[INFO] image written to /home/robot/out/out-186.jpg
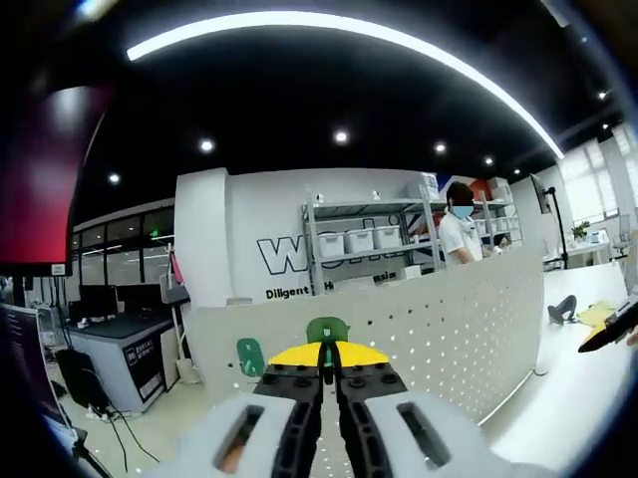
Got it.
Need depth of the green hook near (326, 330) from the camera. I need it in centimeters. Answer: 12
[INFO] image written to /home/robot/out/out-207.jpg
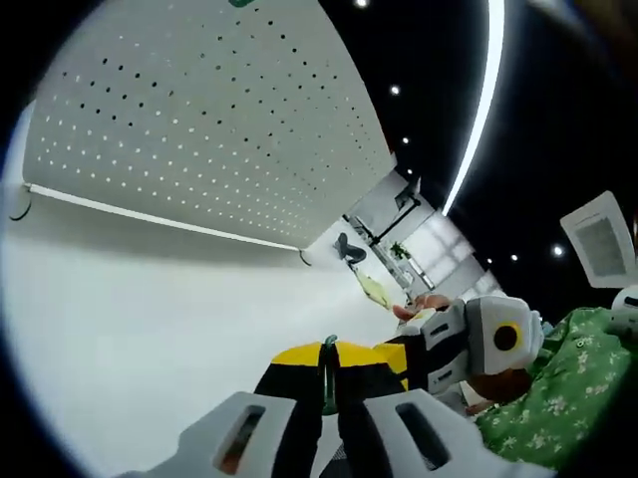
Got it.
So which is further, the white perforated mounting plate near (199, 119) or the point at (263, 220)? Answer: point at (263, 220)
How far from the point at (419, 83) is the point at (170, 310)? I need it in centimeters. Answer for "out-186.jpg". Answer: 390
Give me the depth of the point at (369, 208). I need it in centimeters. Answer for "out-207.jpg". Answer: 549
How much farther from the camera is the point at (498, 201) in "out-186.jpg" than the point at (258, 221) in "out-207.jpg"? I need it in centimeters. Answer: 259
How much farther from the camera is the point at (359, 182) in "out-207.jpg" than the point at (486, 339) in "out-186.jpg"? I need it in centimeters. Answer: 27
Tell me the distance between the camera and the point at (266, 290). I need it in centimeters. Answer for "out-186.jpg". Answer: 251
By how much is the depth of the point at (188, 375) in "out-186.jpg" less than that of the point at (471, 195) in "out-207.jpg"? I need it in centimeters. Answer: 185
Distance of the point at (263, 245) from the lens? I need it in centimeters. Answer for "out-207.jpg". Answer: 48
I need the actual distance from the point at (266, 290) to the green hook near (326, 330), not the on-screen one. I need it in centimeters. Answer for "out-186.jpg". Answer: 254
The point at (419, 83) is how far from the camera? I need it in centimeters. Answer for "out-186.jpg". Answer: 173
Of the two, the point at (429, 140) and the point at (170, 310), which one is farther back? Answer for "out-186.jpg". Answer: point at (429, 140)
